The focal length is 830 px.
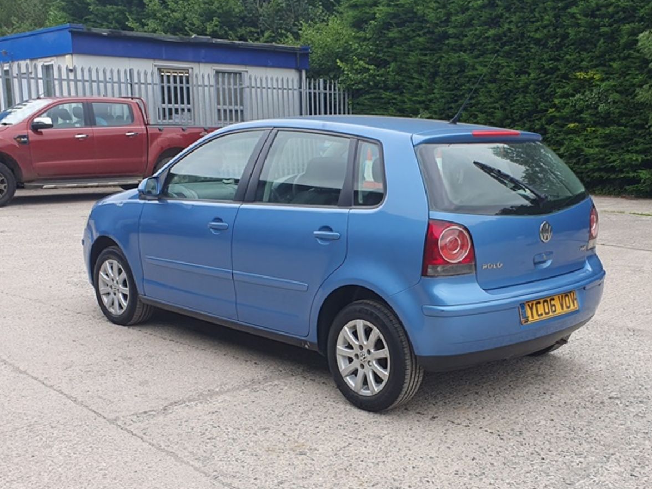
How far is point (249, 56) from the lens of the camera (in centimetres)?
2199

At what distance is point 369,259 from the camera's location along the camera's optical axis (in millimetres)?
4581

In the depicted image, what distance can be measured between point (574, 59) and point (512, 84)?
1541mm

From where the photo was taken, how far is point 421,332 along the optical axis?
4.33 m

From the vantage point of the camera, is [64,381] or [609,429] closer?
[609,429]

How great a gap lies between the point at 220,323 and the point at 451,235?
2038 mm

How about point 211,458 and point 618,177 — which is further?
point 618,177

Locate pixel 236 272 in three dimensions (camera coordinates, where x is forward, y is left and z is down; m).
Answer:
(5.42, 0.57, 0.18)

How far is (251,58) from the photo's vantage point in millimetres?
22029

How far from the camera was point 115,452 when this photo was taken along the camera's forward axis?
4.03m

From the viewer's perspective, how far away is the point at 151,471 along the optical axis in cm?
383

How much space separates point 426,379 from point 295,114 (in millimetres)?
17256

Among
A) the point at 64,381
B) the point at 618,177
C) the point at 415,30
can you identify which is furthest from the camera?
the point at 415,30

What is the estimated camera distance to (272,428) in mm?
4392

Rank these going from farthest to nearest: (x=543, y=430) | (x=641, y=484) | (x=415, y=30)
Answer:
(x=415, y=30), (x=543, y=430), (x=641, y=484)

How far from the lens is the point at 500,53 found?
17.0m

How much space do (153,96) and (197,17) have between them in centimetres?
1162

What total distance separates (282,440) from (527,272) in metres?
1.63

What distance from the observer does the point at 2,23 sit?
14.8 m

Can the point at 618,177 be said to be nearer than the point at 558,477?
No

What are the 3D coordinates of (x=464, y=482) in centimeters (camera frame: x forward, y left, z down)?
(371, -63, 108)

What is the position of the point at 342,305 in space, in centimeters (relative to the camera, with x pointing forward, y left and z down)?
(487, -10, 35)

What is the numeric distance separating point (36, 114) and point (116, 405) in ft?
36.5
